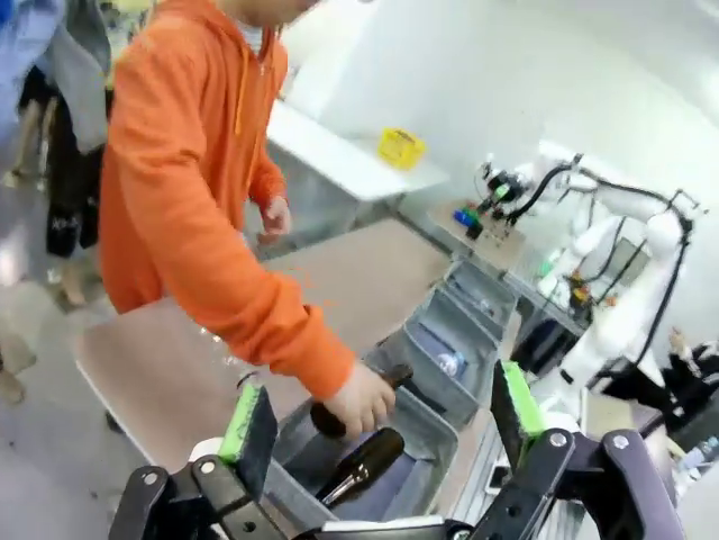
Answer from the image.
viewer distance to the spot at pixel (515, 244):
268 centimeters
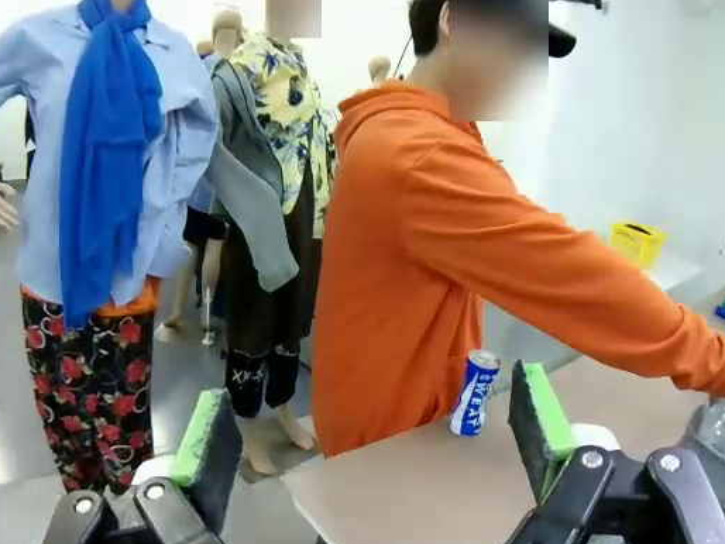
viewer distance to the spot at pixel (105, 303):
91 centimeters
